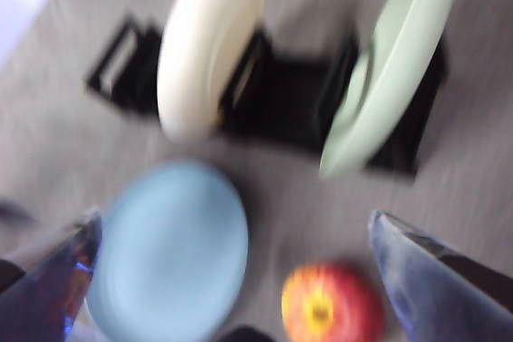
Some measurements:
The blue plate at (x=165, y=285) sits 31.9 cm from the gripper's fingertips.
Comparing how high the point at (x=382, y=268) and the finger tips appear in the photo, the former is lower.
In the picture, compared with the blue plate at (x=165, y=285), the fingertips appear higher.
